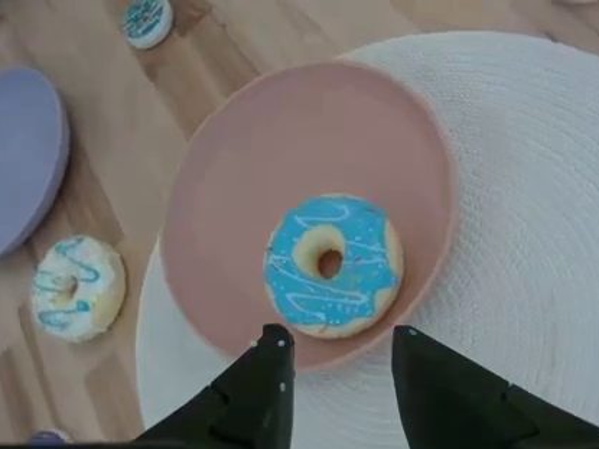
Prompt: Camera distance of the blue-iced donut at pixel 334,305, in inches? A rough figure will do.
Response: About 10 in

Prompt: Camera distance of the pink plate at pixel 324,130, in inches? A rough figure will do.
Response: About 12 in

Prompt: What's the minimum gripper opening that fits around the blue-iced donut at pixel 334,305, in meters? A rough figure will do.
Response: About 0.08 m

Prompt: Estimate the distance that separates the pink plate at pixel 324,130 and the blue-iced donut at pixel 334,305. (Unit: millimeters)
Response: About 124 mm

